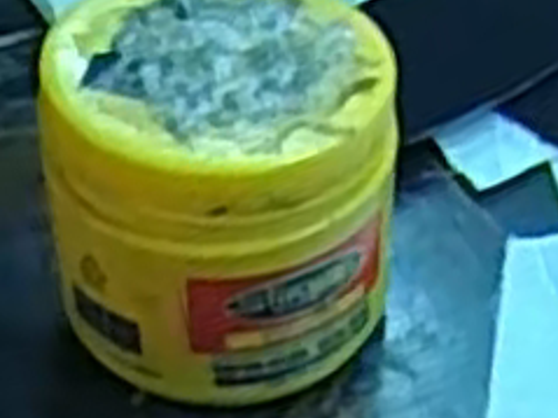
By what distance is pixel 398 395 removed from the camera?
47.0 centimetres

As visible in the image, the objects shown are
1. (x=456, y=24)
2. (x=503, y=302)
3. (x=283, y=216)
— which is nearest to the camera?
(x=283, y=216)

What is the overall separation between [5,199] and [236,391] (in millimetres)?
123

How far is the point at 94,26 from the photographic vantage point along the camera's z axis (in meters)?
0.437

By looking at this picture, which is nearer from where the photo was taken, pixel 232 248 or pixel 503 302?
pixel 232 248

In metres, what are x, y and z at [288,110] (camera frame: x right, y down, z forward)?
(0.002, -0.025, 0.415)

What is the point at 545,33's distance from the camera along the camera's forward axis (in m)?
0.561

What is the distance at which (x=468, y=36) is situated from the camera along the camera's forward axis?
56.2 cm

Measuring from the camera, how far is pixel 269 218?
411 mm

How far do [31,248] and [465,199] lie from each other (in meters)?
0.138

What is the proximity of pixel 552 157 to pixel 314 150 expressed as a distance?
0.150 meters

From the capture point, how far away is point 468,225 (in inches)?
20.34

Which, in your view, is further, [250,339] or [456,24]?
[456,24]

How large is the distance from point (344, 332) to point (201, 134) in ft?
0.259

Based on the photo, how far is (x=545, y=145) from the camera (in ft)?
1.751

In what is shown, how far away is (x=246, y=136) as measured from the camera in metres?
0.409

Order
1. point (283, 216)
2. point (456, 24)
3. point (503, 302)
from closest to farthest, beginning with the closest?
point (283, 216)
point (503, 302)
point (456, 24)

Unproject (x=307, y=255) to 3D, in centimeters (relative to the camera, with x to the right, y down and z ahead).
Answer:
(0.7, 1.2, 42.3)

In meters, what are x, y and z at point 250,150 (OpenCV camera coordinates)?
(-0.007, -0.015, 0.406)

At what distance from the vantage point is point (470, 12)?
1.873 feet

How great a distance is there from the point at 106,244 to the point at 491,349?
0.392ft

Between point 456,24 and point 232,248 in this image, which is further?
point 456,24
